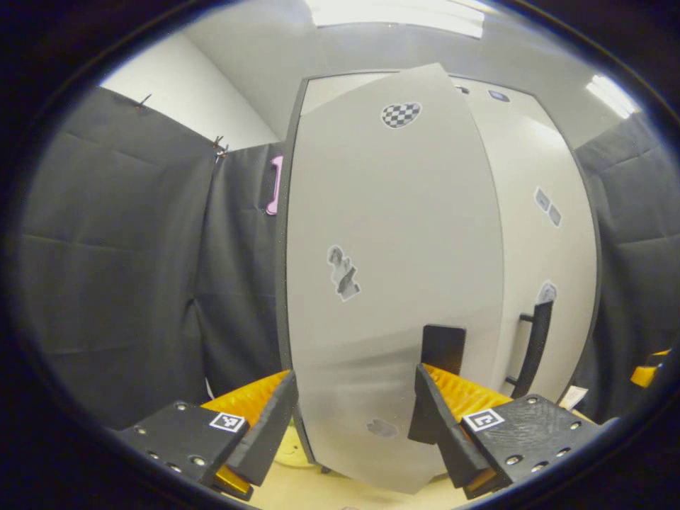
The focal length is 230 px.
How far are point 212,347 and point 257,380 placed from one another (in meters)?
0.259

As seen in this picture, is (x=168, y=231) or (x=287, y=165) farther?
(x=168, y=231)

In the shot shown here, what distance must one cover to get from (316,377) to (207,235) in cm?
92.8

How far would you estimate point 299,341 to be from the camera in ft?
0.972

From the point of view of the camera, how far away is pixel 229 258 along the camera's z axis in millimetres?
900

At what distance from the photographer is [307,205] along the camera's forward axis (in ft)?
0.990

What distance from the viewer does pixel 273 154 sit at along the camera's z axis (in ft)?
3.273

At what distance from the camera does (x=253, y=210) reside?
93.9cm

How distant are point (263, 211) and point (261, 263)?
25.8cm

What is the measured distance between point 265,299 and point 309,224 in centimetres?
67.1

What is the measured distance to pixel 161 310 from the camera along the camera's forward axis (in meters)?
0.671

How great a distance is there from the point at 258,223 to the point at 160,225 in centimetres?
45.3

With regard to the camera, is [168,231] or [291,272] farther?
[168,231]

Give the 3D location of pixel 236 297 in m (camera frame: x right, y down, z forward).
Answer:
(-0.438, 0.199, 0.866)

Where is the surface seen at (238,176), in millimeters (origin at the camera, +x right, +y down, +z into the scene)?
(-510, -446, 986)

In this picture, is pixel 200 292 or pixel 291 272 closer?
pixel 291 272

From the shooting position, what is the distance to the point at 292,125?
343mm

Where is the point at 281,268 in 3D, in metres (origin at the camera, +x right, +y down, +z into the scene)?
(-0.084, 0.022, 0.317)

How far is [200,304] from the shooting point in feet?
2.823

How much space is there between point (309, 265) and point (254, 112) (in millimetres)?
2615

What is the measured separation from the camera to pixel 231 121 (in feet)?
5.175
